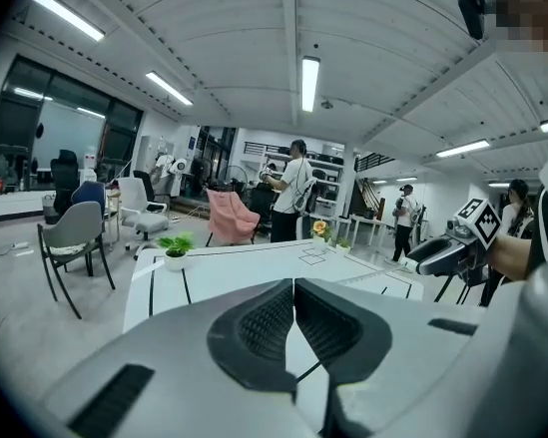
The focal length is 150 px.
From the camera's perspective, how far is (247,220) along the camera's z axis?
248.1 cm

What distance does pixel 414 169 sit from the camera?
11.978ft

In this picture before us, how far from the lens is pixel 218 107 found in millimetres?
3165

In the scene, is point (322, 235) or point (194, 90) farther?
point (194, 90)

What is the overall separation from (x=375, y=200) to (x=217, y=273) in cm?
573.1

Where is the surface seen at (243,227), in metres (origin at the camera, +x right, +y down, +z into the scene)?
(-0.445, 0.131, 2.175)

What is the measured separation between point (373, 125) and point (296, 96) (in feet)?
6.313

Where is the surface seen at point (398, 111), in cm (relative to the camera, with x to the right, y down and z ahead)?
(222.3, -193.4, 177.8)

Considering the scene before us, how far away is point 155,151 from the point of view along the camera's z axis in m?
3.379

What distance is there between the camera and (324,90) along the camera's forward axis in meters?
1.994

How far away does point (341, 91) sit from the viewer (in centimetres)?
189.2

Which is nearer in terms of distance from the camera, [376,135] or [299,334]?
[299,334]

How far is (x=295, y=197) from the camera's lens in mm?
1621

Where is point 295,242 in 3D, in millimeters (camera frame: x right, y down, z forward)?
(111, 124, 767)

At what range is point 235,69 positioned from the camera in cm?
184.3

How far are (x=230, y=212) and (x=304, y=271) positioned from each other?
2.205 metres

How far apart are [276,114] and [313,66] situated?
228.5 cm

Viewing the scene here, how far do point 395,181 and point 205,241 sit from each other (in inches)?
233.19

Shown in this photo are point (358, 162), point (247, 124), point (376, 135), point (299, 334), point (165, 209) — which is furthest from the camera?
point (358, 162)

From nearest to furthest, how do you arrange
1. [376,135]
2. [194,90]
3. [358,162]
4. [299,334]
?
[299,334]
[194,90]
[376,135]
[358,162]

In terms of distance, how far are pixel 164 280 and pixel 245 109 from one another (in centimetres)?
421.7

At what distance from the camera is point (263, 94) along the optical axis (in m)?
2.514

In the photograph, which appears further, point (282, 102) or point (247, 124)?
point (247, 124)
